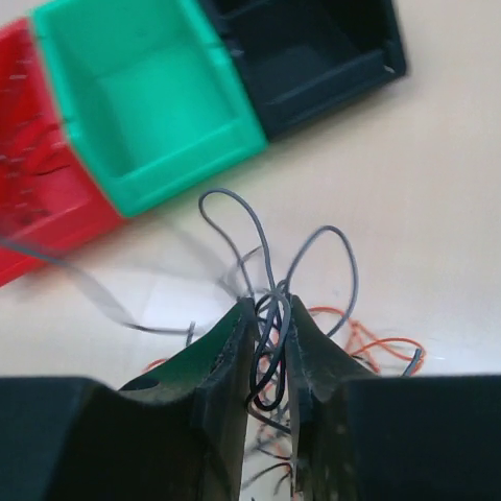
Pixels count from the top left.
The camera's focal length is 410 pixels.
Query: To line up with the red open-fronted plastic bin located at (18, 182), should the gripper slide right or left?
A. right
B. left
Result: B
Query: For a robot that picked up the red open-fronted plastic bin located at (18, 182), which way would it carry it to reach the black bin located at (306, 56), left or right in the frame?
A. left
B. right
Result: B
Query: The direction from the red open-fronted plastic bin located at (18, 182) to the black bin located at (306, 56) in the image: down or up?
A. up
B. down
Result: A
